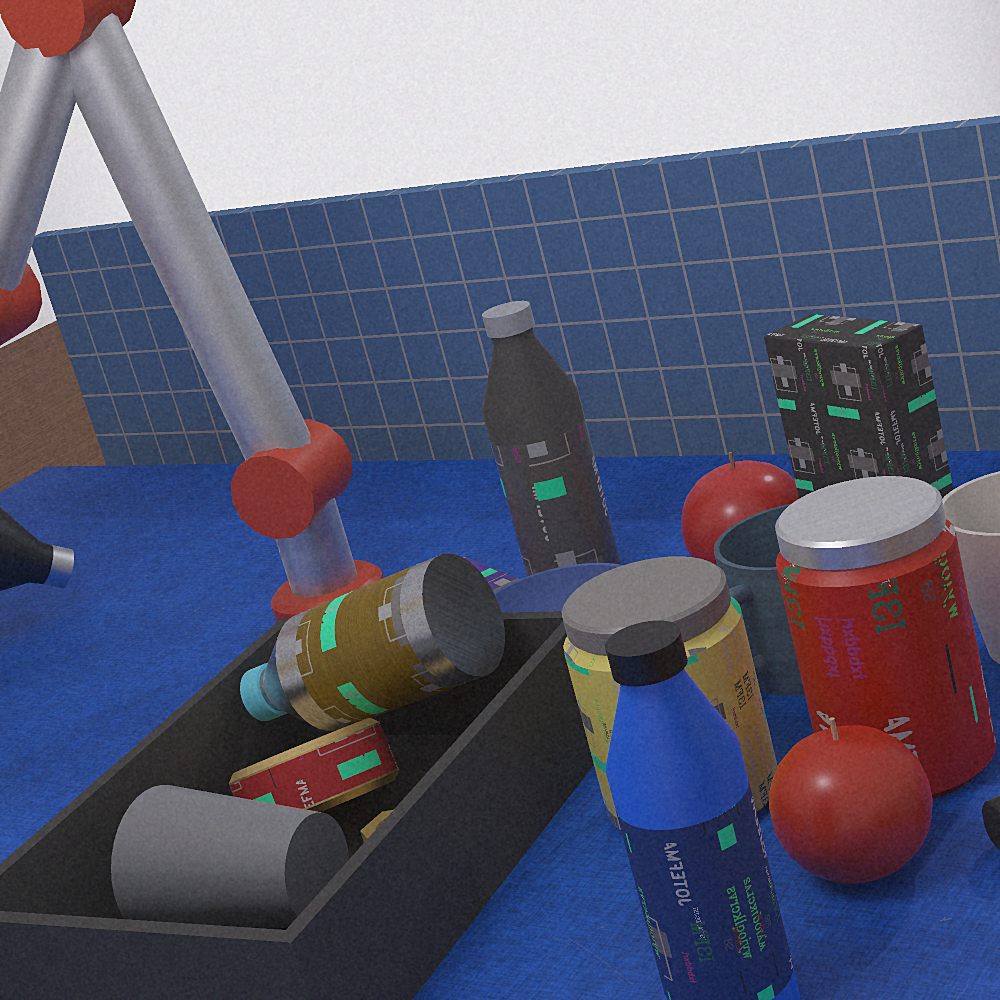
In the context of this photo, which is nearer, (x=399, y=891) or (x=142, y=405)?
(x=399, y=891)

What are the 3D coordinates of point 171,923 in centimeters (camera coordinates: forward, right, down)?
(86.4, -14.1, 18.2)

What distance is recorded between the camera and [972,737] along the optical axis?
0.939 m

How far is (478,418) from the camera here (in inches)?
65.97

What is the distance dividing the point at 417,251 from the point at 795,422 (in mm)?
557

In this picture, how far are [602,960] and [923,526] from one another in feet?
0.793

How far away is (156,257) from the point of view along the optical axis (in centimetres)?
123.5

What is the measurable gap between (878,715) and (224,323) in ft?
1.679

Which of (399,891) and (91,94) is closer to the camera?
(399,891)

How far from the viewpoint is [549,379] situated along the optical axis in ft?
3.988

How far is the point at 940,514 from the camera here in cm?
91.7

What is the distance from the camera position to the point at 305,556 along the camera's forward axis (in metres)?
1.286

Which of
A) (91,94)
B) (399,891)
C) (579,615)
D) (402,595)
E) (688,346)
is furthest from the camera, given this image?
(688,346)

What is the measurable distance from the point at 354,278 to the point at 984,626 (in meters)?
0.783

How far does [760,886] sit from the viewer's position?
796mm

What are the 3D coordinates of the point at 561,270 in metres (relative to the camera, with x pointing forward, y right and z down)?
(1.564, 0.048, -0.179)

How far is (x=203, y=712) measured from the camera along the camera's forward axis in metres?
1.086
